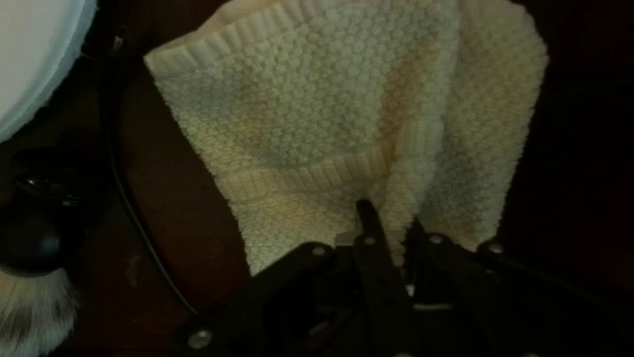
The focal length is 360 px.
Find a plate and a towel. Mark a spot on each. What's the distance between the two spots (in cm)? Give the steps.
Plate: pixel (34, 54), depth ≈ 13.3 cm
Towel: pixel (306, 109), depth ≈ 15.3 cm
Offset in the image plane ≈ 10.0 cm
Depth offset = 15.3 - 13.3 = 2.0 cm
Distance = √(offset in the image plane² + depth offset²) = √(10.0² + 2.0²) = 10.2 cm
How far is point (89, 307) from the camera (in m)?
0.225
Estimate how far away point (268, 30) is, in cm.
14.1
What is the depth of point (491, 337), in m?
0.076
